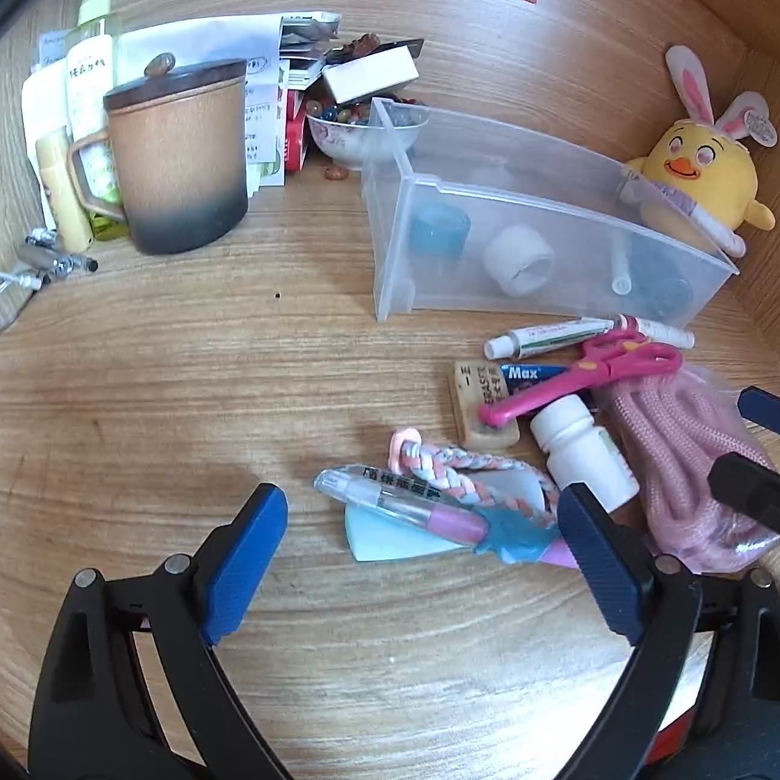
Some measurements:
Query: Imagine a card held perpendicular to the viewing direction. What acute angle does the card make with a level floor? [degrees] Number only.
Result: 35
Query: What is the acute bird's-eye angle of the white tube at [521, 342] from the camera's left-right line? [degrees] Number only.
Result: 20
